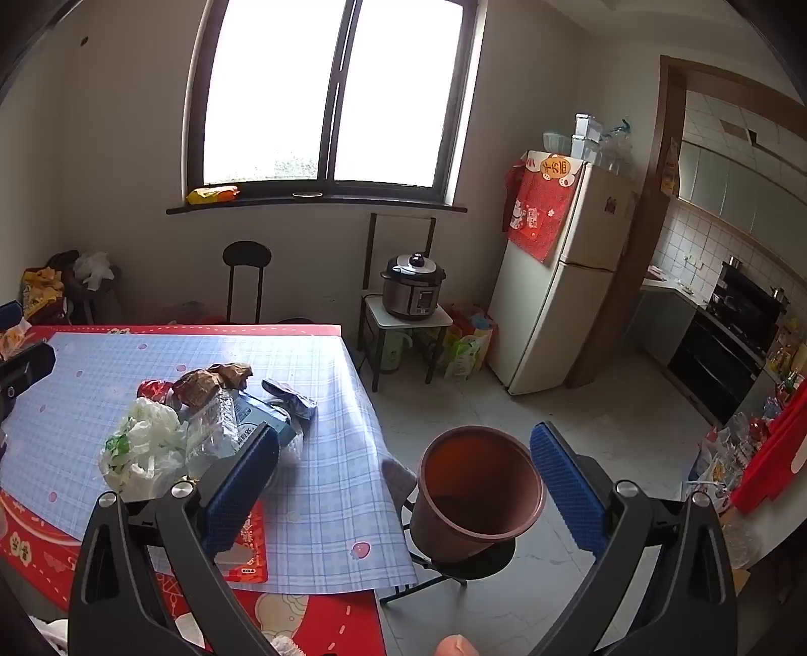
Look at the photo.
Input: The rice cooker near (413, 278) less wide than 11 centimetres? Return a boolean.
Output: False
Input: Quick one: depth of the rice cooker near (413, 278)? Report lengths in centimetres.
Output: 137.0
